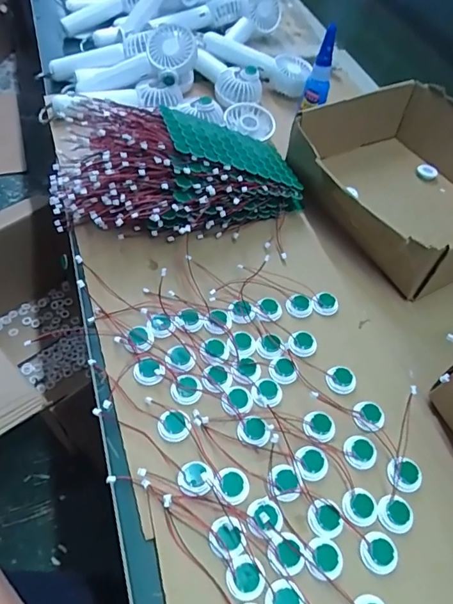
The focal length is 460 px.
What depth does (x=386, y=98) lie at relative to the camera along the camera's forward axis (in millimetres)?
507

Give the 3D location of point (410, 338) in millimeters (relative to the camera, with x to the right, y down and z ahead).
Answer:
(158, 32, 390)

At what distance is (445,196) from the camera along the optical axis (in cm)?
50.4

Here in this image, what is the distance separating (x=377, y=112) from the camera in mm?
513

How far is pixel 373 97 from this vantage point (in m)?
0.498

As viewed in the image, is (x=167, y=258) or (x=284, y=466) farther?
(x=167, y=258)

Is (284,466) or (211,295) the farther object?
(211,295)

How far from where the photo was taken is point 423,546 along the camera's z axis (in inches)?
11.84

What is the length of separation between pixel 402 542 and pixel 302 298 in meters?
0.194

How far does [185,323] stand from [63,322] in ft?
2.932

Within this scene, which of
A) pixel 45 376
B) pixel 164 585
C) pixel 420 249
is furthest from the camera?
pixel 45 376

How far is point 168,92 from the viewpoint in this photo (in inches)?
21.06

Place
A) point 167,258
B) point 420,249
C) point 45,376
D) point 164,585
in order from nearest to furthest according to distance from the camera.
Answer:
point 164,585 → point 420,249 → point 167,258 → point 45,376

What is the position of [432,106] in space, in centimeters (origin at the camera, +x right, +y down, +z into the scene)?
(23.8, -22.6, 52.6)

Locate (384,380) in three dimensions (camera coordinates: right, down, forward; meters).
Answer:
(0.127, 0.063, 0.364)

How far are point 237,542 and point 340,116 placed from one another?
1.379 ft

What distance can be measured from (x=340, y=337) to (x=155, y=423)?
0.170 m

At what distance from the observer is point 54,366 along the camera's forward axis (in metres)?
1.113

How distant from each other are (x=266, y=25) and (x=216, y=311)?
0.474 meters

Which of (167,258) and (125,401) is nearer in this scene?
(125,401)

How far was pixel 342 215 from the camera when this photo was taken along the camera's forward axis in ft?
1.449

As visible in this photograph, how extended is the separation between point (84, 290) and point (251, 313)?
0.136 metres

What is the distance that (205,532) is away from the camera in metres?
0.280
